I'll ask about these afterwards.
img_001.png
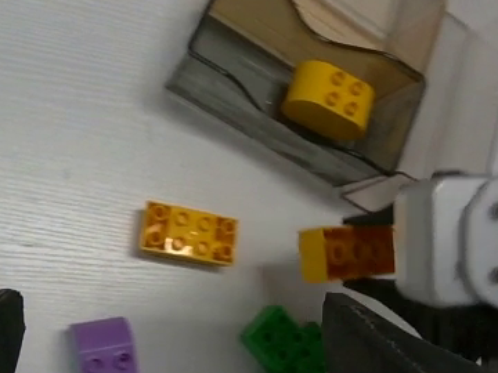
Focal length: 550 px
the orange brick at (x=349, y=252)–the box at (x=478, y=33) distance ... 318 millimetres
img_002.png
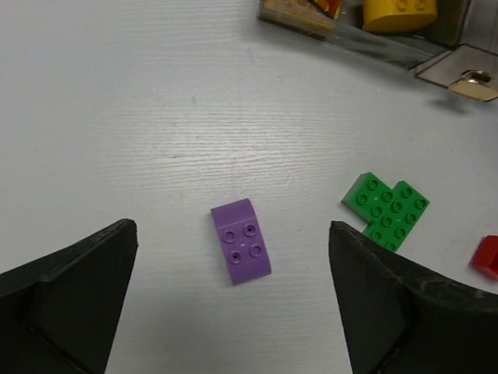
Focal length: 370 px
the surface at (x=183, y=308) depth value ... 301 millimetres
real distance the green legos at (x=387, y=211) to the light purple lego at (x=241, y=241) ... 136 millimetres
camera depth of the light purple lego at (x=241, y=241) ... 272 millimetres
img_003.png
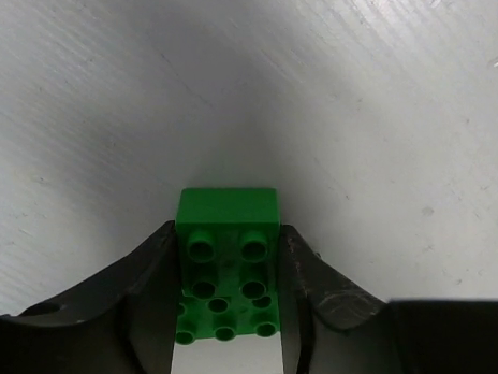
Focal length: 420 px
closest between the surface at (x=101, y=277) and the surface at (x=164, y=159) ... The surface at (x=101, y=277)
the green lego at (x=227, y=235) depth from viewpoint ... 132 millimetres
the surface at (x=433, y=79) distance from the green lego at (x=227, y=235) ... 78 millimetres
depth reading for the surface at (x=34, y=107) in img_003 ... 126 millimetres
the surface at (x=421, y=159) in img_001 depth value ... 476 millimetres
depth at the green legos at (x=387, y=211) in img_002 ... 320 millimetres
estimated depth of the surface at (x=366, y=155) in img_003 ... 138 millimetres
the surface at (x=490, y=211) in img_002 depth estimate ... 342 millimetres
